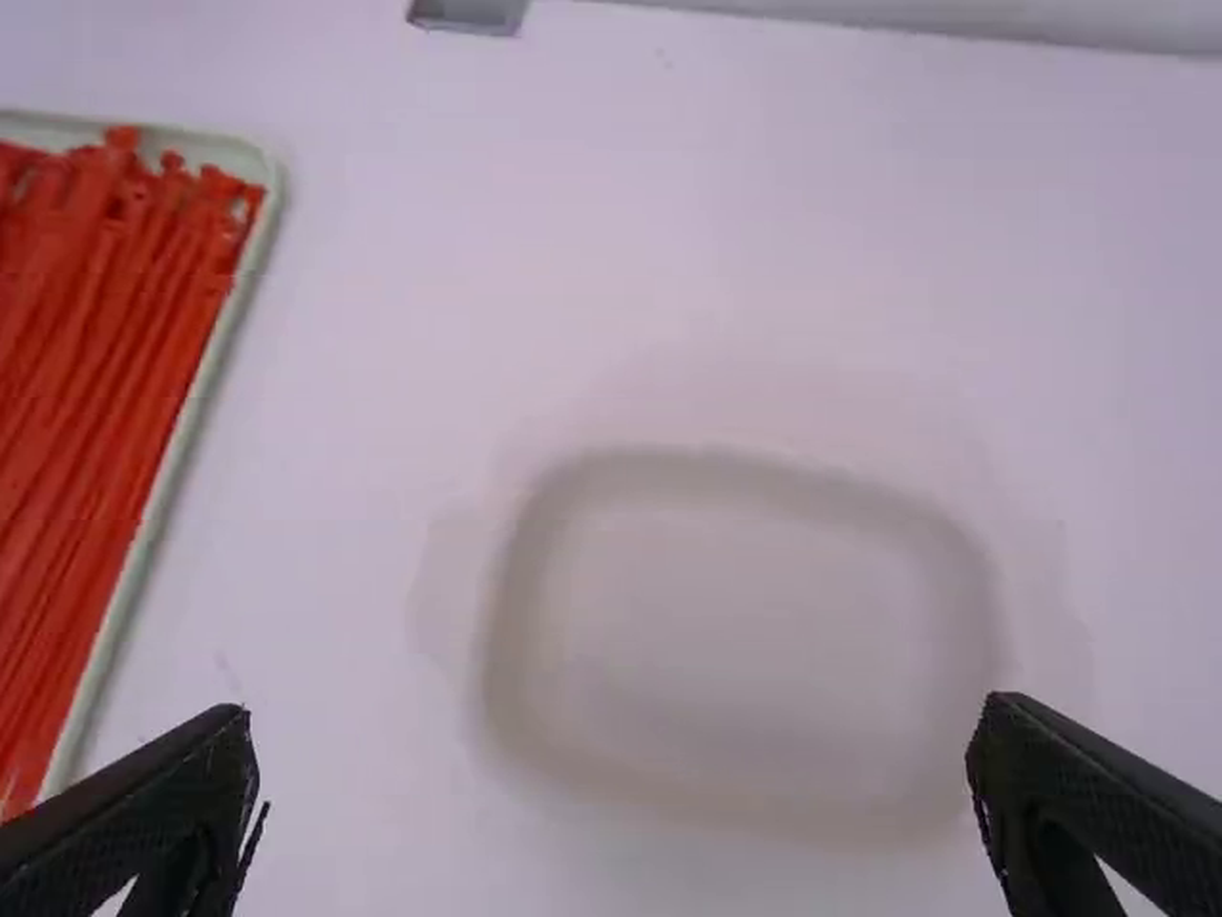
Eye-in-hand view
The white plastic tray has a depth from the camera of 0.377 m.
